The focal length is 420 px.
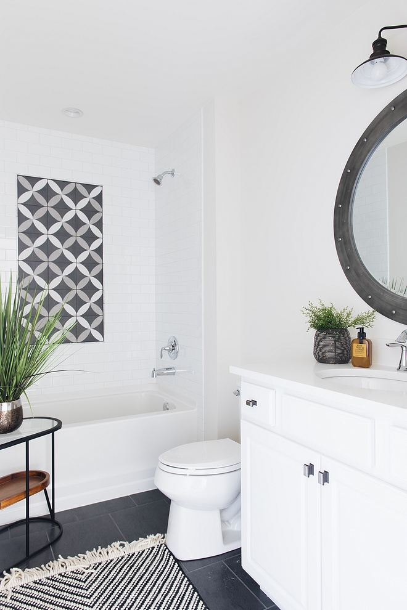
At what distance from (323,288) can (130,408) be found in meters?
2.07

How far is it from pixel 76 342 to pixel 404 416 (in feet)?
9.16

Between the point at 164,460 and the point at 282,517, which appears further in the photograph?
the point at 164,460

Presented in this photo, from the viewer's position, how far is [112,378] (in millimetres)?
3527

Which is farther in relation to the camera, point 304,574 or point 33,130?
point 33,130

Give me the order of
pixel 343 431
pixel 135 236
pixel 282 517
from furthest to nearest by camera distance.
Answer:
pixel 135 236
pixel 282 517
pixel 343 431

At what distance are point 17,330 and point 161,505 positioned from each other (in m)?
1.40

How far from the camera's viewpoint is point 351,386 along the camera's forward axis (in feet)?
4.56

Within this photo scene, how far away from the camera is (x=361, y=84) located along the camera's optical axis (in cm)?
171

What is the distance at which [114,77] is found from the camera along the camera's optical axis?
2.53 metres

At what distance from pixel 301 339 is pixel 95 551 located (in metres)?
1.49

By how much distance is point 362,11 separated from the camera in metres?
1.87

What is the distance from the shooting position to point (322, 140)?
2123 millimetres

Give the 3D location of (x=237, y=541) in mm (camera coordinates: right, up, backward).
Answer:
(170, -1181, -2078)

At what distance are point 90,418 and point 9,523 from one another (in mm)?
1067

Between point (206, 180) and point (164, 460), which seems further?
point (206, 180)

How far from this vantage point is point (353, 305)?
6.28ft

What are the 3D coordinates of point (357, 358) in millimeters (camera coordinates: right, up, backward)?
(641, -221, -1731)

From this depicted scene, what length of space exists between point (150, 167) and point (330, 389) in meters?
2.97

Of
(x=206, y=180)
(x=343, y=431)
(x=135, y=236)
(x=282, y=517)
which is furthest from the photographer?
(x=135, y=236)

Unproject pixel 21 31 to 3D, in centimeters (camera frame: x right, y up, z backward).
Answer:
(-91, 138, -209)

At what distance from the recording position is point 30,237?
323 centimetres

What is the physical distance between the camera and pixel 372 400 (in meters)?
1.16
